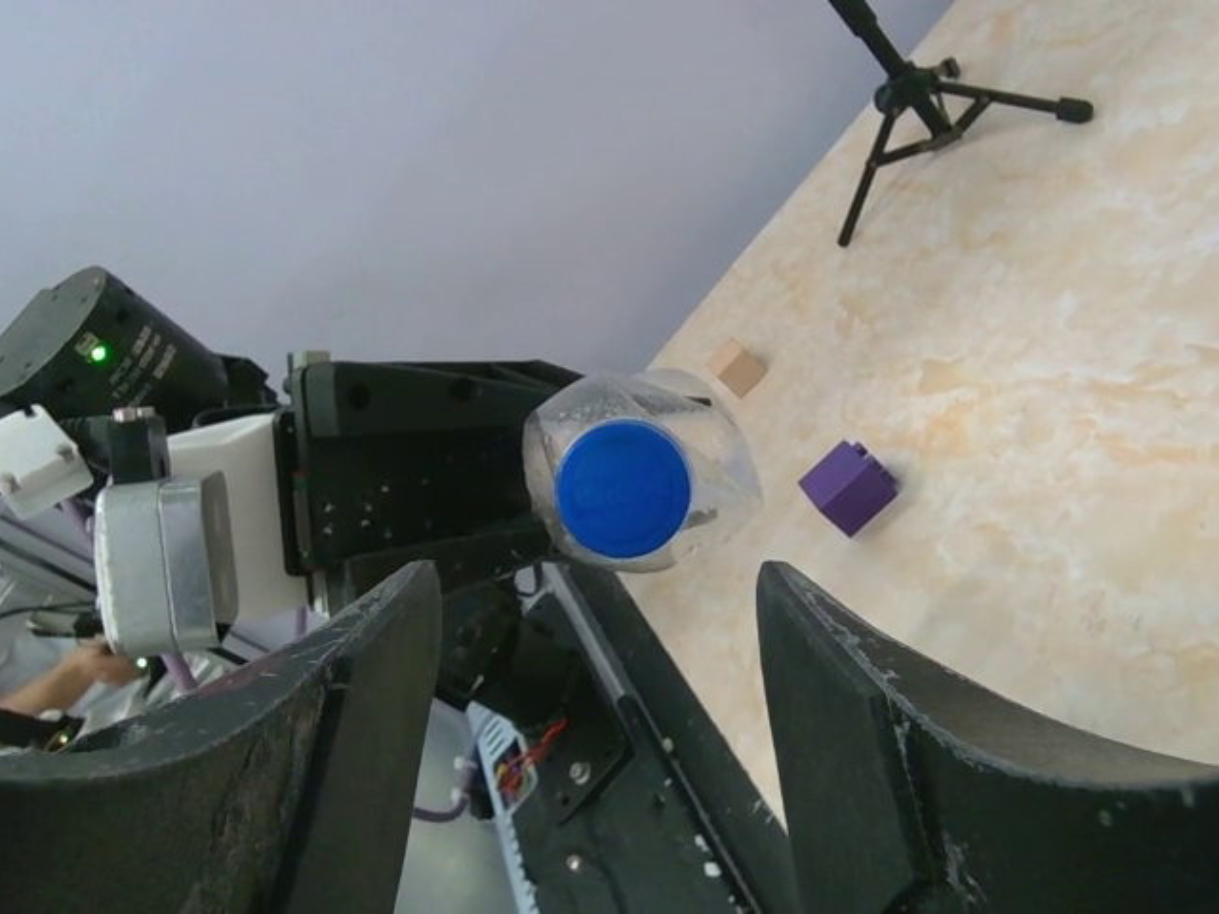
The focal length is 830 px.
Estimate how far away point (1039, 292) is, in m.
0.481
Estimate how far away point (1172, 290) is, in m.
0.415
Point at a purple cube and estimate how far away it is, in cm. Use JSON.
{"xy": [852, 486], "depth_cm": 46.2}
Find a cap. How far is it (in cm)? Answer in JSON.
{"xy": [621, 488], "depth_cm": 17.7}
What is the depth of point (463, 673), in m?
0.506
